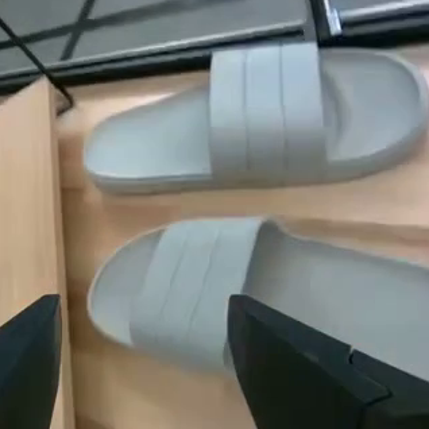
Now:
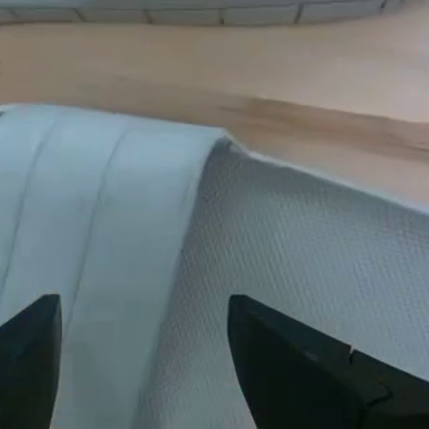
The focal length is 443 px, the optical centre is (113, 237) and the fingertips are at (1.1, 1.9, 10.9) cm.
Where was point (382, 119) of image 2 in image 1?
[375, 224]
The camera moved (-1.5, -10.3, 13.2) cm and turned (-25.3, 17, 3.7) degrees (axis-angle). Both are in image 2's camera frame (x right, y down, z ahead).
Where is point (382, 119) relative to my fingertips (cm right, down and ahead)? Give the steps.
In image 1: (375, 224)
Lens distortion: small
With the camera's turn undone = (375, 224) rotated by (25.3, -17, -3.7) degrees = (231, 12)
Disparity in x = 231 - 382 = -151 px
Pixels from centre = 231 - 113 = 118 px
Depth = (focal length * move right - pixels from centre * move ahead) / disparity = (443 * (-1.5) - 118 * 13.2) / (-151) = (-664.5 - 1557.6) / (-151) = -2222.1 / (-151) = 14.7 cm
Right of the camera ≈ 9.1 cm
Down from the camera ≈ -4.0 cm
Offset = (right, down, depth) - fingertips = (9.1, -4.0, 14.7) - (1.1, 1.9, 10.9) = (8.0, -5.9, 3.8) cm
Between the fingers? no
